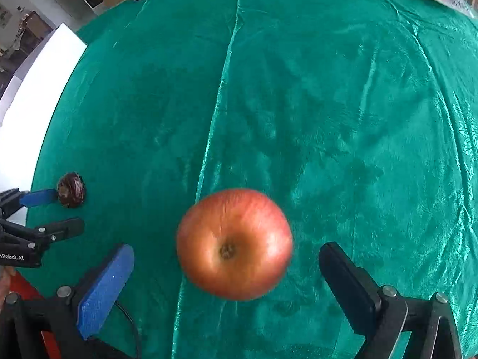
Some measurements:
Comparing the dark fruit at (71, 190) and the red apple at (234, 241), the more distant object is the dark fruit.
Measured across, the red apple at (234, 241) comes to six centimetres.
The distance separating the dark fruit at (71, 190) and the red apple at (234, 241) is roughly twenty centimetres.
